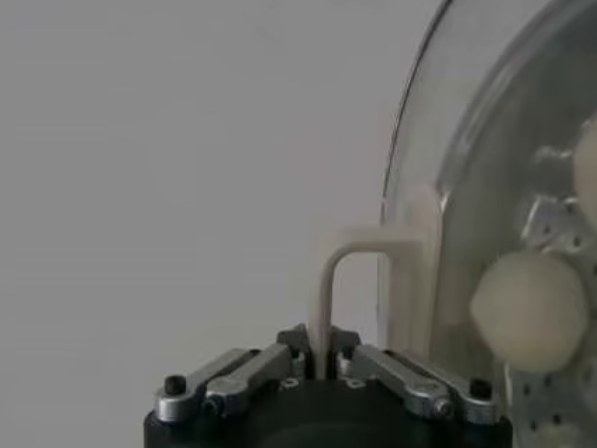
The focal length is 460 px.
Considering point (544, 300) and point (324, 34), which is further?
point (324, 34)

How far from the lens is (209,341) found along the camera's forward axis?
0.473 m

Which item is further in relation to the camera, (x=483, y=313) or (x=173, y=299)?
(x=173, y=299)

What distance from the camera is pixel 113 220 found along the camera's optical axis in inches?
17.47

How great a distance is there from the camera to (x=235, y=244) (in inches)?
18.05

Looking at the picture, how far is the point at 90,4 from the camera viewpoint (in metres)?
0.415

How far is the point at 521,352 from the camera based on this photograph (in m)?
0.263

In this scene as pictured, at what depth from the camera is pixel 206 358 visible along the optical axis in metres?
0.476

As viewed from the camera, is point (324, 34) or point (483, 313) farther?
point (324, 34)

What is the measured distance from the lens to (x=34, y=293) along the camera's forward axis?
45.3cm

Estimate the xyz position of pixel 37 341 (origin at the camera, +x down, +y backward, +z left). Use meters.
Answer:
(0.119, -0.461, 0.265)

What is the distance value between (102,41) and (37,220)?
0.181 meters

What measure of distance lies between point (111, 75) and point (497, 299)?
14.69 inches

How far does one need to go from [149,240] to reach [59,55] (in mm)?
189

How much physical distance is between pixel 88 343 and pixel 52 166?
0.179 m

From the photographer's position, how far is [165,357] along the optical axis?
472 millimetres

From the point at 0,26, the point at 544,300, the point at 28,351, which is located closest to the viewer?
the point at 544,300

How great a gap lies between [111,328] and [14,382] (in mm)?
119

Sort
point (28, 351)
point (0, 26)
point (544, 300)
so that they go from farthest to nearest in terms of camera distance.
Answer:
point (28, 351) > point (0, 26) > point (544, 300)

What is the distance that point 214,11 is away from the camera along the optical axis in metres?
0.418

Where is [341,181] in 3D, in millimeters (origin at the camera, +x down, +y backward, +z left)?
(-42, -456, -42)

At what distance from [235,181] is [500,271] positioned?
25.3 cm

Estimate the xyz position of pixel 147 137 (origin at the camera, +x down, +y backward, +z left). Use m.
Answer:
(-0.081, -0.432, 0.142)
